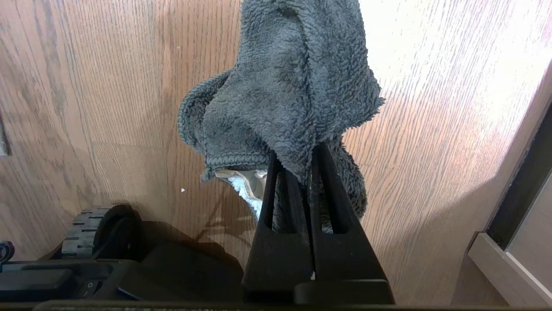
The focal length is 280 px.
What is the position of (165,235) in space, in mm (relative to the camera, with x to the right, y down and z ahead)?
(-223, 170, 572)

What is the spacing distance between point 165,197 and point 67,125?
207 mm

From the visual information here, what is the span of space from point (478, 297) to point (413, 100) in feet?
1.730

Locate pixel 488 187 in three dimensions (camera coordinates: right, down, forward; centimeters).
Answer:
(41.2, 6.6, 51.9)

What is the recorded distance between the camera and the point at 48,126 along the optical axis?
0.483m

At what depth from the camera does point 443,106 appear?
461mm

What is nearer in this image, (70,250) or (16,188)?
(70,250)

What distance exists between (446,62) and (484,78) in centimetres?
7.2

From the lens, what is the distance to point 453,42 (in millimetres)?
421

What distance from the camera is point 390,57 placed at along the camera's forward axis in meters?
0.431

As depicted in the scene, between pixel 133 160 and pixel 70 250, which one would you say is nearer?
pixel 70 250

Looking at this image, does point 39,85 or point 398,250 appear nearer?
point 39,85

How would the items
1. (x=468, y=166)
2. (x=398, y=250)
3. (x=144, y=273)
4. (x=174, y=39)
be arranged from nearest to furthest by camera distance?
(x=144, y=273) → (x=174, y=39) → (x=468, y=166) → (x=398, y=250)

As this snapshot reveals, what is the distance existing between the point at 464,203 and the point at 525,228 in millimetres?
97

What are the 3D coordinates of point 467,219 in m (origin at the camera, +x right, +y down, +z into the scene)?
(0.391, 0.133, 0.548)

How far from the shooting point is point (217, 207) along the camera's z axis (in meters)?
0.542

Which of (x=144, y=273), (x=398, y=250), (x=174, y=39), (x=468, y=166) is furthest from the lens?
(x=398, y=250)

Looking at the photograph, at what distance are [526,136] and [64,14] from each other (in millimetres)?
782

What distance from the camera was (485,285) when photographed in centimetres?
62.0

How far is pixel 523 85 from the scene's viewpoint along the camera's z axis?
445 mm

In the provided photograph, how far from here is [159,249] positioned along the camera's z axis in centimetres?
49.5

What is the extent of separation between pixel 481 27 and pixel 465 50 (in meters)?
0.036

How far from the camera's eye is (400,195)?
529mm
